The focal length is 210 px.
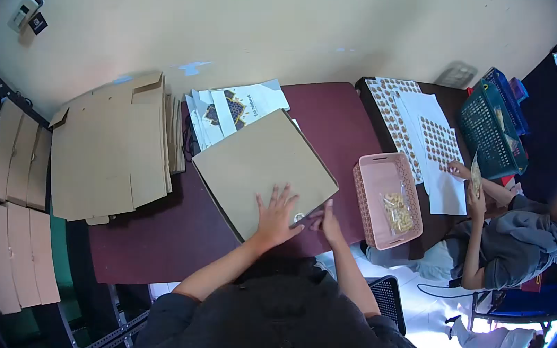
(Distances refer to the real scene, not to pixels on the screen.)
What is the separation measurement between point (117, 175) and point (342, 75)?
0.92 m

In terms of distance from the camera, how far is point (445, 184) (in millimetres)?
752

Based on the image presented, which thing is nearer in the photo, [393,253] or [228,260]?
[228,260]

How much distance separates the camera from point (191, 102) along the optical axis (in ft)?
2.27

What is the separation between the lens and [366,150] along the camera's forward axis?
777 mm

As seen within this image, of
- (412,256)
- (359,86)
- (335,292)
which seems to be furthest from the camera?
(359,86)

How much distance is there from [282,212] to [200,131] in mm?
390

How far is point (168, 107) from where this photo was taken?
633mm

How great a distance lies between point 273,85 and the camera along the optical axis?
2.495 ft

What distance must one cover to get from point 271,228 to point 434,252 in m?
0.69

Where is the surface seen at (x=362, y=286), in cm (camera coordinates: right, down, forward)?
(19.9, 26.8, 42.5)

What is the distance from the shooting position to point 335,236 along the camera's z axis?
0.52 m

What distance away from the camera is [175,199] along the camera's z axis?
0.62 meters

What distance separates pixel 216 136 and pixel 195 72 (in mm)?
228

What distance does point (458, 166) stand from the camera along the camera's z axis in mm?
782

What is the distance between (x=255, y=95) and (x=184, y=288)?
65.4 cm

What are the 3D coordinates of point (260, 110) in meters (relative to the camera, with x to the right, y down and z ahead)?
(-0.064, -0.228, 0.734)

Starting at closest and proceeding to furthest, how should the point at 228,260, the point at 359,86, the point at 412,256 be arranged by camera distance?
the point at 228,260, the point at 412,256, the point at 359,86

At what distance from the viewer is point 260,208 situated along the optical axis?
1.768 ft

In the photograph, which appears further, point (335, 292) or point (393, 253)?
point (393, 253)

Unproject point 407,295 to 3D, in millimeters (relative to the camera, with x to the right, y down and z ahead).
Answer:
(1192, 1133, 1456)

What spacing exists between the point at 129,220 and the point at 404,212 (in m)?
0.98
